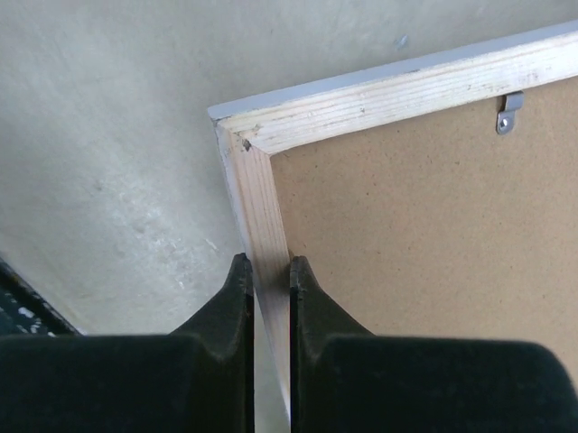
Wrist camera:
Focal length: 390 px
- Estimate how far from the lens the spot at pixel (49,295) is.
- roughly 20.7 cm
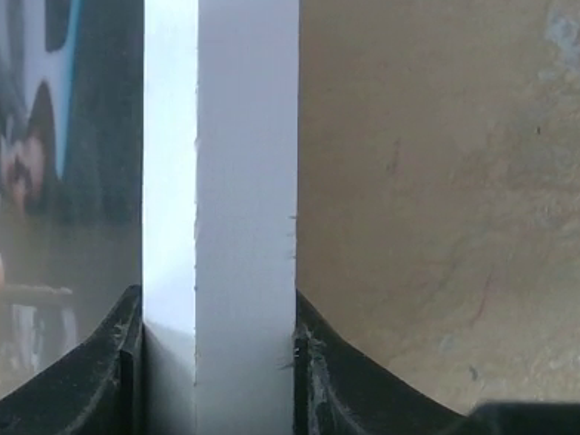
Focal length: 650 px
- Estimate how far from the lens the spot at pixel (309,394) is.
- roughly 10.1 cm
